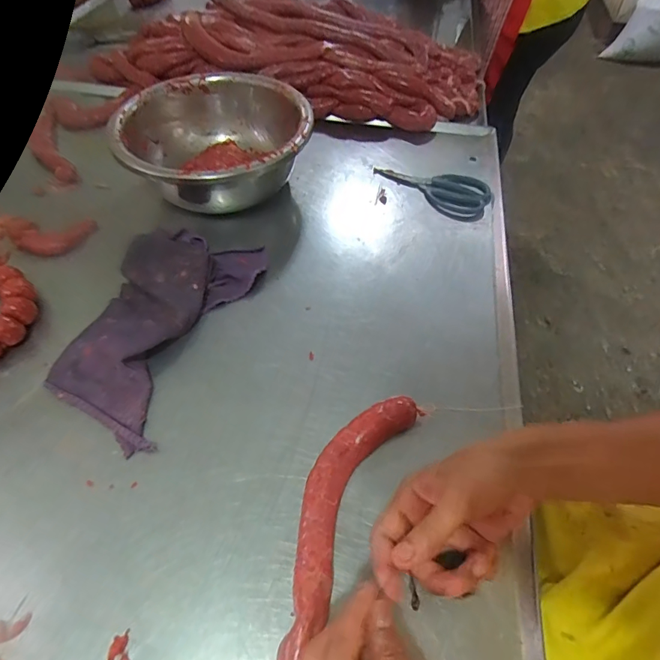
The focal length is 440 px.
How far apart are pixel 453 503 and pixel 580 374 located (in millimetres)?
1348

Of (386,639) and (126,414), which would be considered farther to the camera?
(126,414)

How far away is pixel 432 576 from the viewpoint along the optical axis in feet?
1.010

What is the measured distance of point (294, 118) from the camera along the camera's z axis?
0.708 metres

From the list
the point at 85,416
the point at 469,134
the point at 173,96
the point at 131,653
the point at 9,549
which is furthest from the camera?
the point at 469,134

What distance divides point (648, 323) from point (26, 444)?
1.914 meters

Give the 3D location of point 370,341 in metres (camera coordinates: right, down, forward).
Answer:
(0.050, 0.014, 0.538)

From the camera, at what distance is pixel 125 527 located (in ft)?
1.327

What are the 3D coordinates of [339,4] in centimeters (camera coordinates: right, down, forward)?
(1.8, -63.3, 84.8)

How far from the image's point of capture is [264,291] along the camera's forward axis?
22.55 inches

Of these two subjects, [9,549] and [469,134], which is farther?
[469,134]

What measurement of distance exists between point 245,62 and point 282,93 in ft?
0.642

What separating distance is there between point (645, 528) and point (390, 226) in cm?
47.5

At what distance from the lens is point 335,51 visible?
81.5 centimetres

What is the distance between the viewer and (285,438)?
0.454m

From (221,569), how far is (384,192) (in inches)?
22.54

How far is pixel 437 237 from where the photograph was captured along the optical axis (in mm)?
648

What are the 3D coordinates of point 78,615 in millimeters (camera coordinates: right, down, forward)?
(-210, 239, 364)

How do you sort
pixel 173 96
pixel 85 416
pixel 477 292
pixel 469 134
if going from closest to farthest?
pixel 85 416 < pixel 477 292 < pixel 173 96 < pixel 469 134

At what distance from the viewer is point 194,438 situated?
45.4 cm

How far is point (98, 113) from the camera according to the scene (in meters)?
0.815

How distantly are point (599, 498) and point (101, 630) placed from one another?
1.336 ft

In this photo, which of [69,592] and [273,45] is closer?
[69,592]
